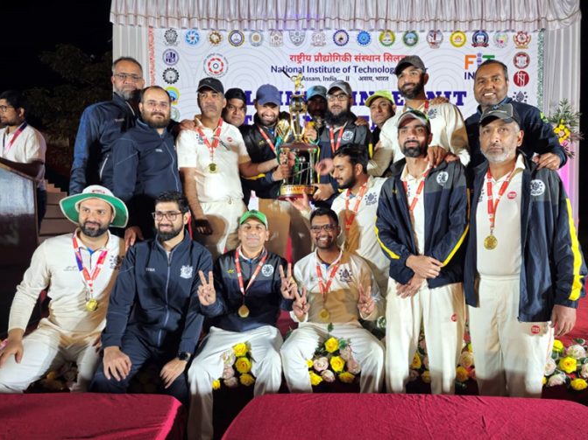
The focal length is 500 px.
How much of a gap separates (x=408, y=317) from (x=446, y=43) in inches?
196

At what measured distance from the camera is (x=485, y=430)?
2026mm

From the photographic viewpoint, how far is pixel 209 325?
4.09 meters

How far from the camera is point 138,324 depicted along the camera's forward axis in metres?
3.56

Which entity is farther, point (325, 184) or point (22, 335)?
point (325, 184)

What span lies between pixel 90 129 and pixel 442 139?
9.25 feet

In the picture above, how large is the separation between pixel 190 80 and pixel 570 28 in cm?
529

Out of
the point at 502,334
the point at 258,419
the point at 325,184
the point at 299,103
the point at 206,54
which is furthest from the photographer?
the point at 206,54

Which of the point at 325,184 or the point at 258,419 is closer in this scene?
the point at 258,419

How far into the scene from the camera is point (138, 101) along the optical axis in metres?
4.33

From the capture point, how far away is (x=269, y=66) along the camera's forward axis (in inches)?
277

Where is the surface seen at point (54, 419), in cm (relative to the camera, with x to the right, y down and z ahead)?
(-102, 85, 215)

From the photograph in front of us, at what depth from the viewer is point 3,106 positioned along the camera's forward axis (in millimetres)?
4748

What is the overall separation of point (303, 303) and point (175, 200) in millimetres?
1179

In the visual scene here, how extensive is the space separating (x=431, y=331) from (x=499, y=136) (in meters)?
1.33

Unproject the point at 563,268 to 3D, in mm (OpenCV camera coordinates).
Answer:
(1627, 292, 3062)

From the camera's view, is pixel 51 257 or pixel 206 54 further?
pixel 206 54

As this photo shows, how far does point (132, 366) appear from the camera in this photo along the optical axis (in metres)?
3.32

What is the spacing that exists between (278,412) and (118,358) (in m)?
1.48

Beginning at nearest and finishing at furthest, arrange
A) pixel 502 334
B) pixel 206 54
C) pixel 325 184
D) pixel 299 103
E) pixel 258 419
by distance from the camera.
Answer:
1. pixel 258 419
2. pixel 502 334
3. pixel 299 103
4. pixel 325 184
5. pixel 206 54

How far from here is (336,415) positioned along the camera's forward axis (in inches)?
85.5

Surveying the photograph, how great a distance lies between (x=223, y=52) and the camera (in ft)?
23.0

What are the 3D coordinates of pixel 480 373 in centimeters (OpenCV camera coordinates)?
(120, 99, 325)
